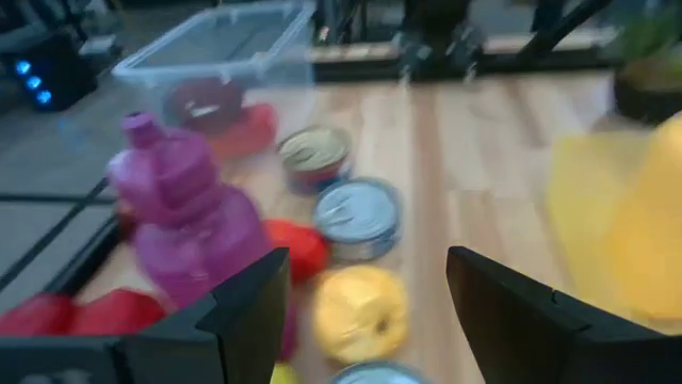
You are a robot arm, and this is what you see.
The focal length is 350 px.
I need the purple bottle at the yellow lumpy fruit near (360, 298). Do I move it left or right in the picture? right
Is the yellow lumpy fruit near (360, 298) skinnier than 3 centimeters? Nope
When the yellow lumpy fruit near (360, 298) is moved to the purple bottle, is the motion up or down in the image? up
